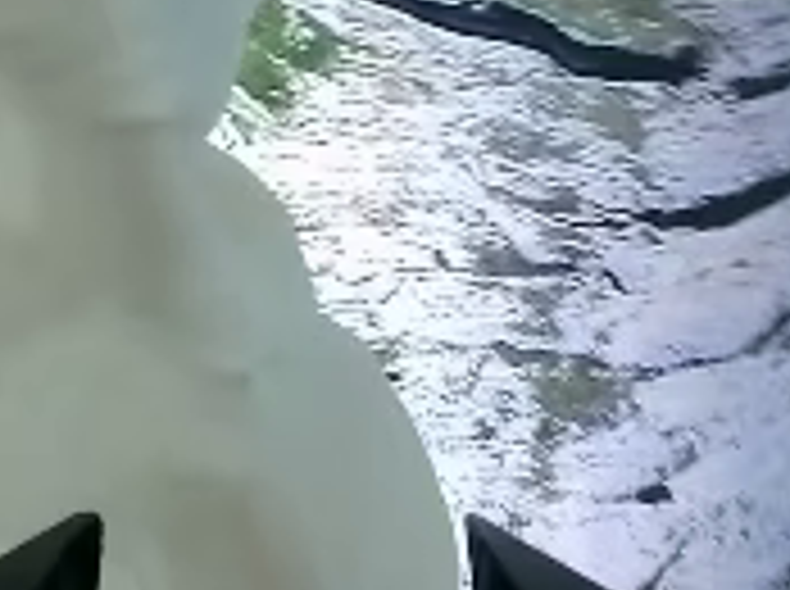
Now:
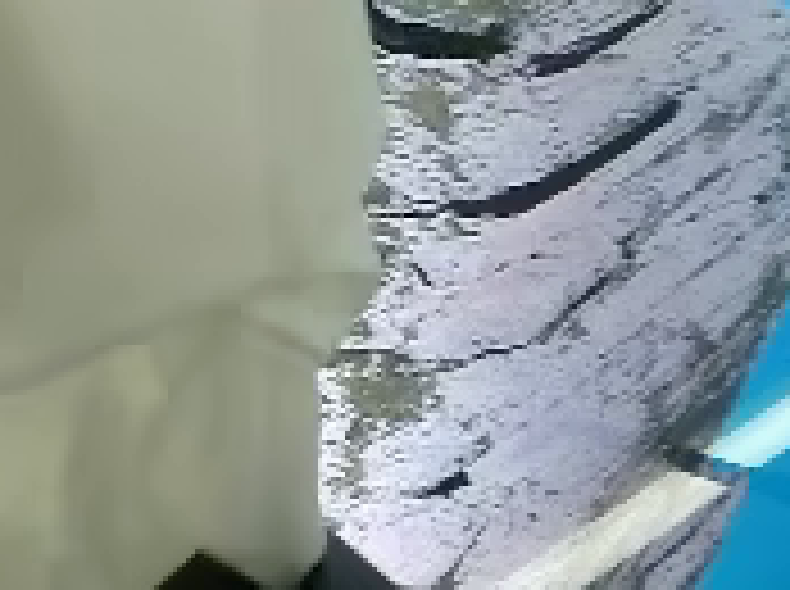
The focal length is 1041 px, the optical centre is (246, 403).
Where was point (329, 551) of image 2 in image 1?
on the gripper
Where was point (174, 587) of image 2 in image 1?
on the gripper
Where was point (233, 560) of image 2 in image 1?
on the gripper
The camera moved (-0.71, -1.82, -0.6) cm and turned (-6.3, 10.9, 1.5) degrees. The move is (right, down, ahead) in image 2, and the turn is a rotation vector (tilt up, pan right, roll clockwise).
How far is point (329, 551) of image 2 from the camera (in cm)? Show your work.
Match in image 1: it moves with the camera, so can't triangulate
Depth ≈ 15.1 cm
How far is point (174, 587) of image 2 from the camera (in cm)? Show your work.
Match in image 1: it moves with the camera, so can't triangulate
Depth ≈ 13.8 cm
